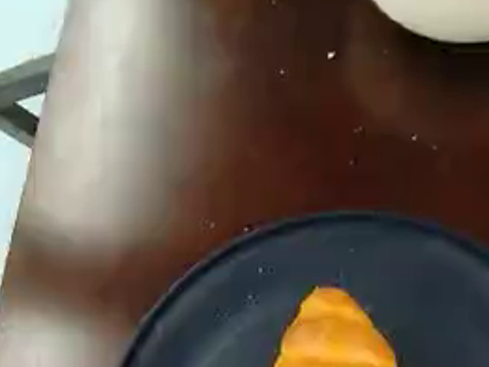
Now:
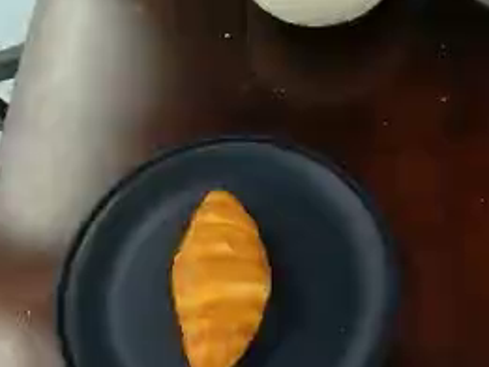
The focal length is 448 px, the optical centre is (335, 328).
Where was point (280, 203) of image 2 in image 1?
[418, 318]
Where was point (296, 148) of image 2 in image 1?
[446, 236]
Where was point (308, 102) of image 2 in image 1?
[453, 156]
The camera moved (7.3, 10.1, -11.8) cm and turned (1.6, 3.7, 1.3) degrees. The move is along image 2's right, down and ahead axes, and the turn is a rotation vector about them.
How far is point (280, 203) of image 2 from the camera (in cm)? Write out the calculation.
Match in image 1: (418, 318)
Lens distortion: small
Without the rotation = (418, 318) rotated by (-1.6, -3.7, -1.3) degrees = (388, 329)
Shift in y = 329 − 203 = 126 px
Pixels from centre = 329 − 328 = 1 px
Depth = (focal length × move down − pixels from centre × move ahead) / shift = (448 × 10.1 − 1 × (-11.8)) / 126 = (4524.8 − (-11.8)) / 126 = 4536.6 / 126 = 36.0 cm
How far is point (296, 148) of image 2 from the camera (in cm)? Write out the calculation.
Match in image 1: (446, 236)
Lens distortion: small
Without the rotation = (446, 236) rotated by (-1.6, -3.7, -1.3) degrees = (413, 248)
Shift in x = 413 − 296 = 117 px
Pixels from centre = 413 − 335 = 78 px
Depth = (focal length × move right − pixels from centre × move ahead) / shift = (448 × 7.3 − 78 × (-11.8)) / 117 = (3270.4 − (-920.4)) / 117 = 4190.8 / 117 = 35.8 cm
